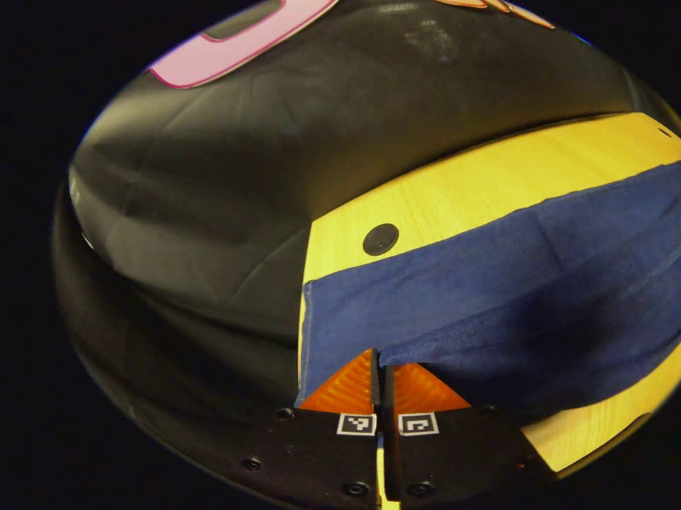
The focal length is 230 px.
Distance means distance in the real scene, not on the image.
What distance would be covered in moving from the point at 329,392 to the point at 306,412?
0.023m

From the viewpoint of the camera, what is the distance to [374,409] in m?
0.071

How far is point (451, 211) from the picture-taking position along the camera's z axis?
18.5 cm

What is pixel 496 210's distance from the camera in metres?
0.153

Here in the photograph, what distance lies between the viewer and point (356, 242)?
0.808ft

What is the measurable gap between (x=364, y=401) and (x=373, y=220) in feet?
0.684

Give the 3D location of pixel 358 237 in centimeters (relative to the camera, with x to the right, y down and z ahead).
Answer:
(2.0, -2.2, 24.9)

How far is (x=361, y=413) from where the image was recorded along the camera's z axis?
0.223ft

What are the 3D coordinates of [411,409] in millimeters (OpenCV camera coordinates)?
(24, 70, 67)

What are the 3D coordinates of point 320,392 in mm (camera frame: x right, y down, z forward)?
(-12, 70, 86)

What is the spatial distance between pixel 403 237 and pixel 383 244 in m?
0.022

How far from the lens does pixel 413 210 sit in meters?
0.218

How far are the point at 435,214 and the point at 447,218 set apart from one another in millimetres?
15

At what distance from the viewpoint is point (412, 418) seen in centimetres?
5.7

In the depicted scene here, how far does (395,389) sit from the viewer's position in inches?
3.31

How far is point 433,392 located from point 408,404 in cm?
1.4

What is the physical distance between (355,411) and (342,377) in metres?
0.030

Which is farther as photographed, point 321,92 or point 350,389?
point 321,92

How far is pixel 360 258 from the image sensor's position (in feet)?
0.749
